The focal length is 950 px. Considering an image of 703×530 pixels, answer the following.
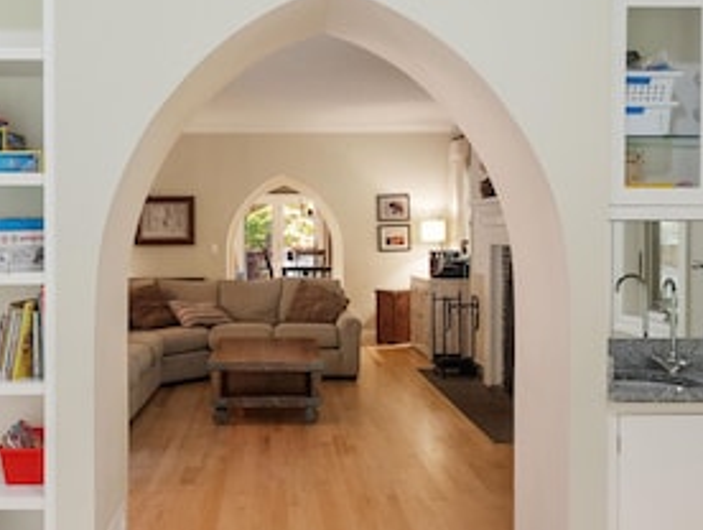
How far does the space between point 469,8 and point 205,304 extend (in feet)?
22.6

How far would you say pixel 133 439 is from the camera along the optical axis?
253 inches

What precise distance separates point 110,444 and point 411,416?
4255 mm

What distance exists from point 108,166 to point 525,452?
1.82 meters

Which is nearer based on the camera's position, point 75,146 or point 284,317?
point 75,146

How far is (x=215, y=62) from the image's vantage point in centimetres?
309

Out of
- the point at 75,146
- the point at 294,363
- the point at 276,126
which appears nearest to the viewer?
the point at 75,146

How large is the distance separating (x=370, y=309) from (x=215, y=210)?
2.22m

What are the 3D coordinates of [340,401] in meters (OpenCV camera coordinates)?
(-0.10, 1.15, 7.93)

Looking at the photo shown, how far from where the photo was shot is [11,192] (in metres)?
3.24

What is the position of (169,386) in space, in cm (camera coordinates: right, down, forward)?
(-166, 111, 861)

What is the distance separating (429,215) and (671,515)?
8.68 m

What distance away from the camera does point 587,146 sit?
2949 mm

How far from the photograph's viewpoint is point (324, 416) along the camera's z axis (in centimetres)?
727

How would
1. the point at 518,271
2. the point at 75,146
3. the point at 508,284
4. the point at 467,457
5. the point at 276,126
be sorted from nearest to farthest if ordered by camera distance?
the point at 75,146, the point at 518,271, the point at 467,457, the point at 508,284, the point at 276,126

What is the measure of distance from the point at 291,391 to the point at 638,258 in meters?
4.40

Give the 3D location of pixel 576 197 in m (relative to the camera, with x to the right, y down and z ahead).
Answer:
(0.70, -0.21, 2.95)

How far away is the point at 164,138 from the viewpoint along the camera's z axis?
10.7ft

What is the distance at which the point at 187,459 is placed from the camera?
5804 millimetres

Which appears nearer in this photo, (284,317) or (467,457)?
(467,457)

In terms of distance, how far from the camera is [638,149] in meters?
3.07

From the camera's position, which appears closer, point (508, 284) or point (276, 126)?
point (508, 284)

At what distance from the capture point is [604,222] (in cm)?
295
